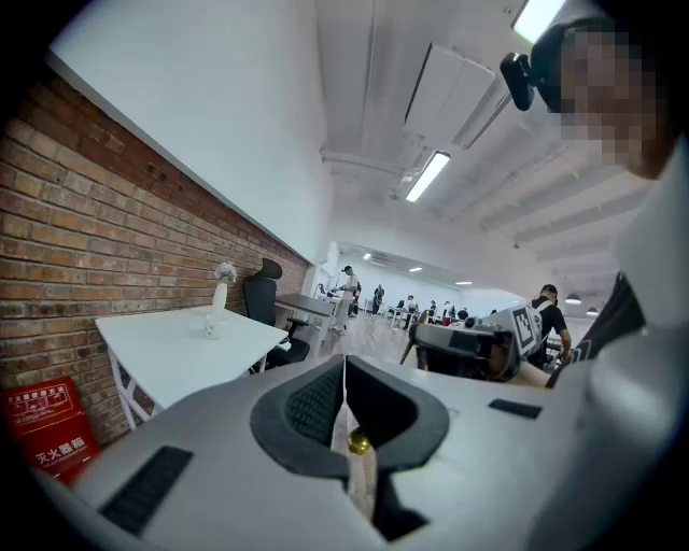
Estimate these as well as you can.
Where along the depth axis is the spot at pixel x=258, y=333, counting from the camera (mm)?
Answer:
845
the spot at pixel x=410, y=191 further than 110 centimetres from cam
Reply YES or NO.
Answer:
YES.
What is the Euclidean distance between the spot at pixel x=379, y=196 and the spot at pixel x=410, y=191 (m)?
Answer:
0.993
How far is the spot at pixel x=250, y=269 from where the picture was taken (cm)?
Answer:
142.3
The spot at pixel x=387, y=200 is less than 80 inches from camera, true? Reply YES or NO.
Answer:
NO.
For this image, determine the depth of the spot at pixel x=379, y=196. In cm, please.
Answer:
333.8
